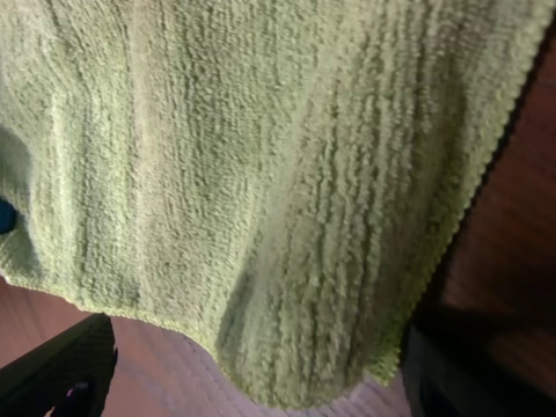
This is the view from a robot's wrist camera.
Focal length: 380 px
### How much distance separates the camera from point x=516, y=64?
0.080 metres from the camera.

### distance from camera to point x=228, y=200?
Roughly 0.125 metres from the viewpoint.

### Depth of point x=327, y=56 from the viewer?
Its depth is about 0.093 metres.

